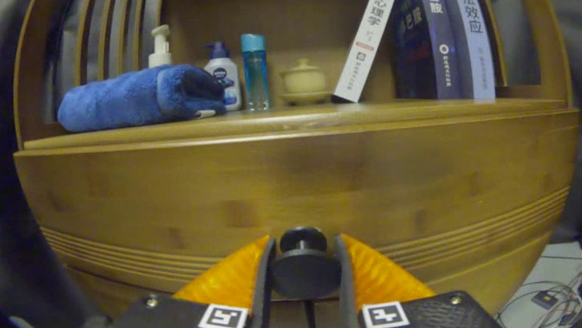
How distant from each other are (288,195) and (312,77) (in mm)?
280

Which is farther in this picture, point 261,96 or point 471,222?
point 261,96

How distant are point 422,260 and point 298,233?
0.291ft

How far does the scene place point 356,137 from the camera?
0.13 m

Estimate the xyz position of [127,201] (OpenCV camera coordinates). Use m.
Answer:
(-0.108, 0.031, 0.146)

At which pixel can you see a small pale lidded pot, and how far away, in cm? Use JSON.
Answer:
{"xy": [304, 80], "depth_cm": 36.8}

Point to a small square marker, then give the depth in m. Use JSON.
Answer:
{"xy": [384, 315], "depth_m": 0.065}

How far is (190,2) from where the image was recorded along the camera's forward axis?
42.4cm

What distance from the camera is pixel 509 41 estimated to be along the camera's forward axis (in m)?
0.47

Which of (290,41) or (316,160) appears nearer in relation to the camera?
(316,160)

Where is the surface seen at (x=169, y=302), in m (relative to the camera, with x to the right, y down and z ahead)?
(-0.042, 0.055, 0.071)

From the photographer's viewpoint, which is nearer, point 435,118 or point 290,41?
point 435,118

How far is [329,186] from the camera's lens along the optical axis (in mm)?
141

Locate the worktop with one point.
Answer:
(429,109)

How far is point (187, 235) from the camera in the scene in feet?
0.50

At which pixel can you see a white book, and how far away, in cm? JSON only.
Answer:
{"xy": [369, 33], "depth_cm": 29.0}

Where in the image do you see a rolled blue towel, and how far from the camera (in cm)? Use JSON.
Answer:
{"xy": [139, 97], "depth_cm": 19.7}

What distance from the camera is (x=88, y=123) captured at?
0.20m

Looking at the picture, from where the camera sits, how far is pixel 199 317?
6.6 centimetres

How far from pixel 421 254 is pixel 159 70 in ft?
0.89

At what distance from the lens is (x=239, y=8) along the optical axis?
0.43 meters

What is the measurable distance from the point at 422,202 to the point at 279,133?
9.9cm

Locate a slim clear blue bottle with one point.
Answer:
(254, 71)
